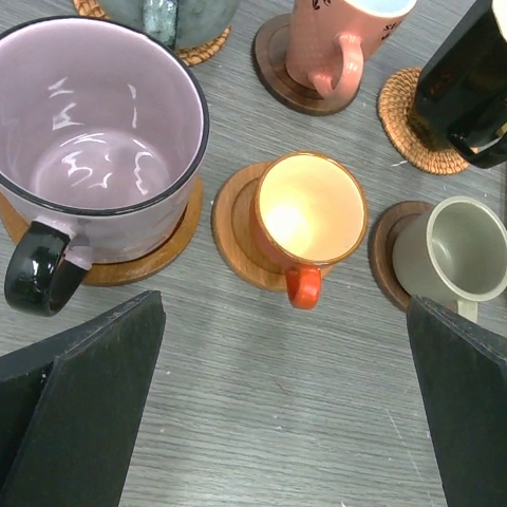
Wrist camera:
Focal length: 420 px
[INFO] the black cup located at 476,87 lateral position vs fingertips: 120 millimetres right
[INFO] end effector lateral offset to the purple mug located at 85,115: 104 millimetres left
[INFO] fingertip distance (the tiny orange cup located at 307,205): 85 millimetres
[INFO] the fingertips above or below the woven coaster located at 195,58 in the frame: Below
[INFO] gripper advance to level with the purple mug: 107 millimetres
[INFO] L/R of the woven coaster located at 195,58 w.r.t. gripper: Left
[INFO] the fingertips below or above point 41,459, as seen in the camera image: Above
